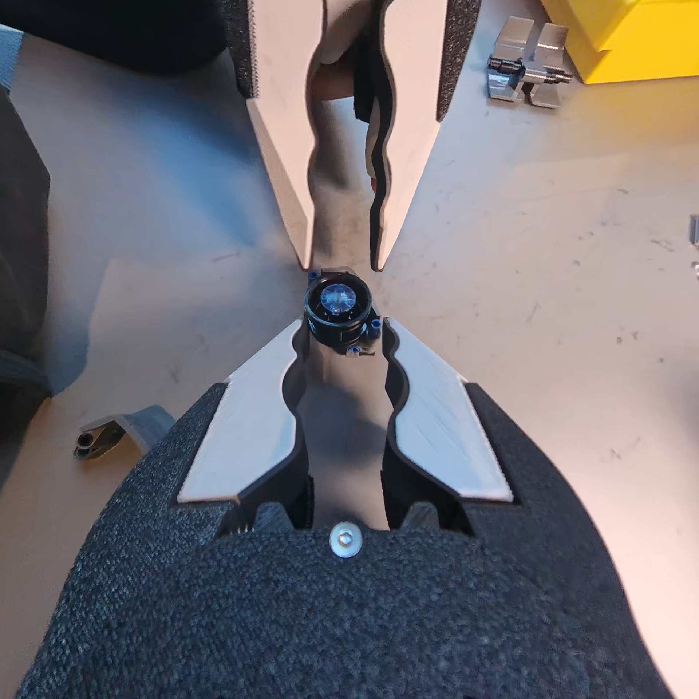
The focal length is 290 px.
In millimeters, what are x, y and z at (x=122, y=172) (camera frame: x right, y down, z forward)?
(-138, -107, 178)

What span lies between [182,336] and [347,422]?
0.099 metres

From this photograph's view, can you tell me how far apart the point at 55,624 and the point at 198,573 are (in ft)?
0.089

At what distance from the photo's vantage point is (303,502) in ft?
0.462

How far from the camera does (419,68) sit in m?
0.112

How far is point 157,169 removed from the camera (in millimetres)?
181

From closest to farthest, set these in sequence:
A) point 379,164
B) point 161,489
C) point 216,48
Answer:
1. point 161,489
2. point 379,164
3. point 216,48

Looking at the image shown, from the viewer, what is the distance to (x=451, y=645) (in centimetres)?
4.0

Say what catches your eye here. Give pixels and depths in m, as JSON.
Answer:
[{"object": "metal clamp block", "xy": [525, 71], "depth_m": 0.210}, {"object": "yellow bin", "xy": [624, 38], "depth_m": 0.200}]

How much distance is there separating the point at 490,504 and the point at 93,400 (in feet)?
0.580

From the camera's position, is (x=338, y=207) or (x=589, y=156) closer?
(x=338, y=207)

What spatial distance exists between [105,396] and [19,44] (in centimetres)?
25.1

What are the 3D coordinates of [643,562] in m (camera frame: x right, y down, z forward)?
(0.148, 0.107, 0.147)

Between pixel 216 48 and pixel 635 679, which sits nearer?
pixel 635 679

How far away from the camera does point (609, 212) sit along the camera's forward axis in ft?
0.667

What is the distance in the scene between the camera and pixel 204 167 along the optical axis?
18.4cm

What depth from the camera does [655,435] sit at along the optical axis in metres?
0.165

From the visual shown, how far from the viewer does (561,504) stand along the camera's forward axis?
6.1 cm
